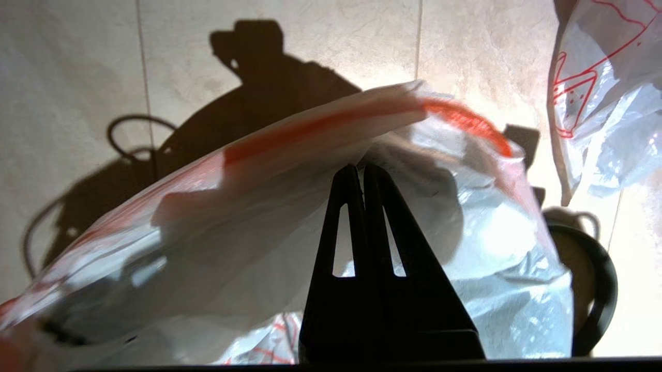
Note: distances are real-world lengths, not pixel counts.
The point at (233,92) and the point at (565,154) are 16.3 inches apart.
Measured from the camera, the point at (41,136) is 14.8 inches away.
From the lens, the point at (626,176) is about 15.7 inches away.
